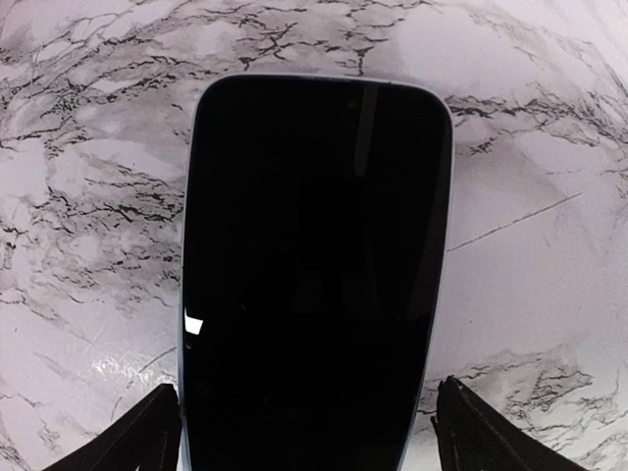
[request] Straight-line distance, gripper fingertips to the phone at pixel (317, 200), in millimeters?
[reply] Roughly 61mm
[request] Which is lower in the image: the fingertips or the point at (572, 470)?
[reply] The point at (572, 470)
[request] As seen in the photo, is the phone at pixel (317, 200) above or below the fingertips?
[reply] Above
